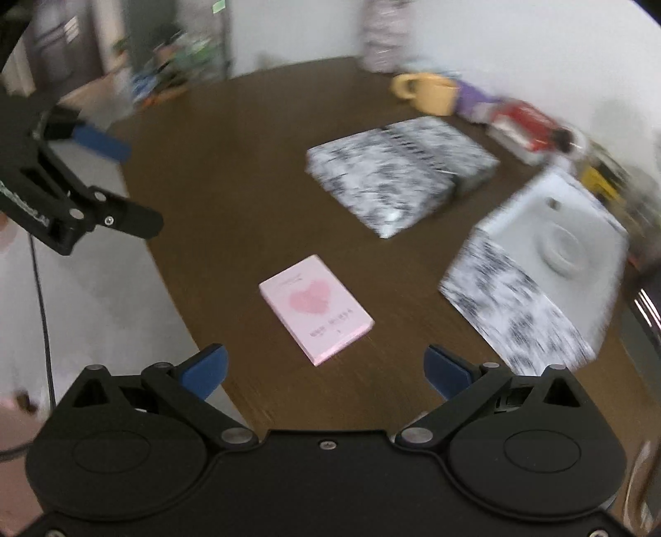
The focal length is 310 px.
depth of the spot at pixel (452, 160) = 40.2 centimeters.
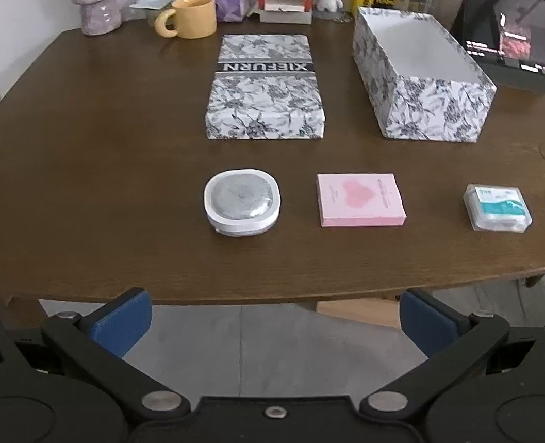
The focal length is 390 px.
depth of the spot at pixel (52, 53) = 72.6 centimeters.
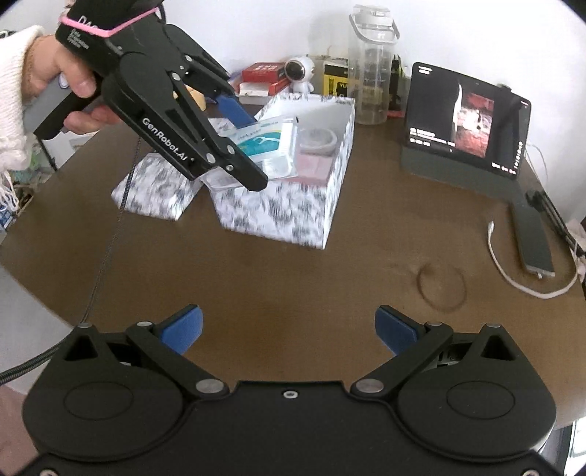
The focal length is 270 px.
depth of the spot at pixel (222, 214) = 35.8 centimeters.
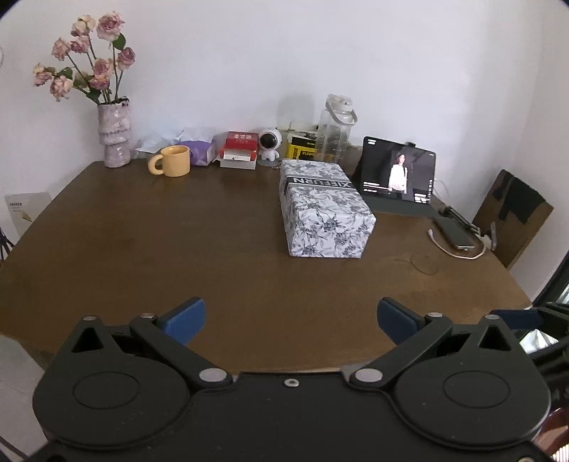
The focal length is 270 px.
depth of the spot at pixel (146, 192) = 63.7 centimeters.
